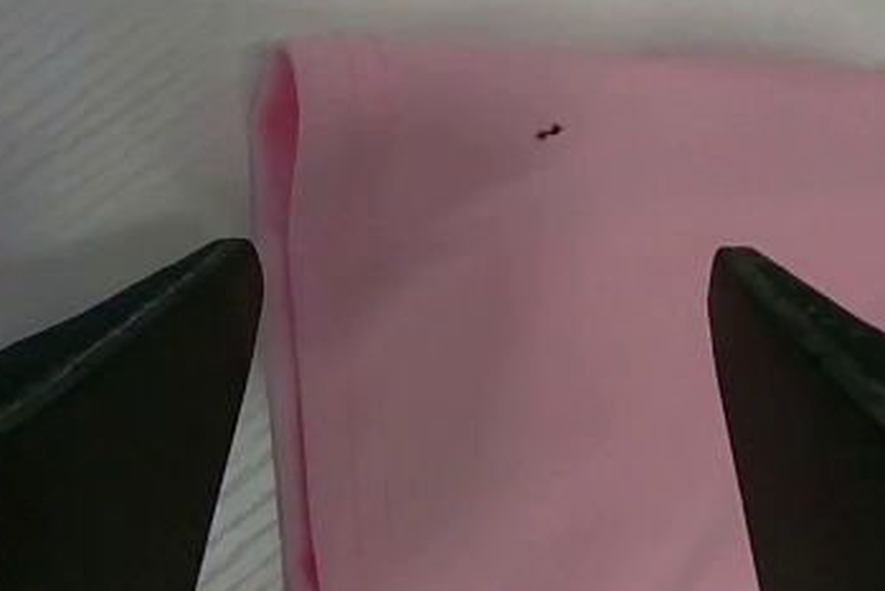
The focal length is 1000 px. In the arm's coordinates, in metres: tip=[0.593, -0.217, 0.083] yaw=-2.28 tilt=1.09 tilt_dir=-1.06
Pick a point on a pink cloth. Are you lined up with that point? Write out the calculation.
Pink cloth: at (493, 224)
Where the gripper would land if lowered straight down: (373, 259)
Error right in the picture: about 0.026 m
Error up in the picture: about 0.007 m
Picture right, in the arm's axes = (cos(yaw), sin(yaw)) = (cos(-2.28), sin(-2.28)) = (-0.651, -0.759)
Picture up, in the arm's axes = (-sin(yaw), cos(yaw)) = (0.759, -0.651)
Move = error right * picture right + error up * picture up = 0.026 * (-0.651, -0.759) + 0.007 * (0.759, -0.651) = (-0.012, -0.024) m
New position = tip + move = (0.593, -0.217) + (-0.012, -0.024) = (0.581, -0.241) m
Distance to move = sqrt((-0.012)^2 + (-0.024)^2) = 0.027 m
Lined up (within 0.02 m)? 0.027 >= 0.02, so no
